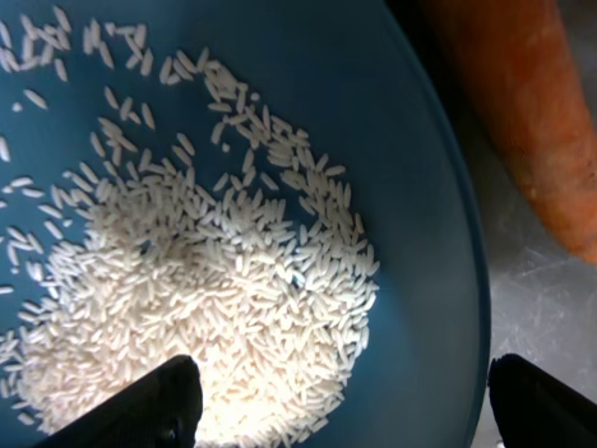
Prompt: The blue bowl @ 320,52 - up or down from the gripper axis in the wrist image? Answer in a sentence.
Response: Shift up.

Prompt: What is the remaining forward travel for the fingers to reach the blue bowl @ 320,52? Tell me briefly.
Response: Around 3.8 cm to go.

Prompt: Left/right offset of the blue bowl @ 320,52 with respect to the end effector? Tell me briefly.
Response: Should be 0.4 cm to the left.

